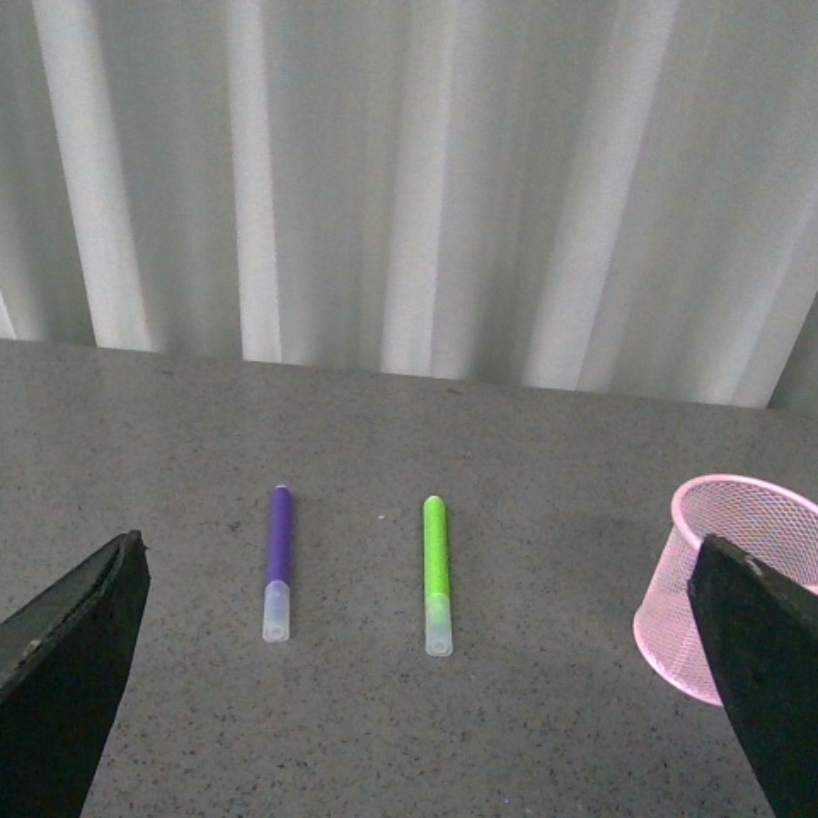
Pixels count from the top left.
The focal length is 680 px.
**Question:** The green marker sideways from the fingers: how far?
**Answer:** right: 0.048 meters

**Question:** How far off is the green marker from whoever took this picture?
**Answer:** 0.439 meters

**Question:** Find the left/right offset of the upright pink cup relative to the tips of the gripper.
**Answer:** right: 0.233 meters

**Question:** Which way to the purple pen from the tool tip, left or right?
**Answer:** left

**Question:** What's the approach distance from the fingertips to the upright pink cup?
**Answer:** 0.228 meters

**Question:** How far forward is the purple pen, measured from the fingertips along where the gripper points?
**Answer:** 0.260 meters

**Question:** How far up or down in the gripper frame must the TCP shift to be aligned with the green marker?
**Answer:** down: 0.235 meters

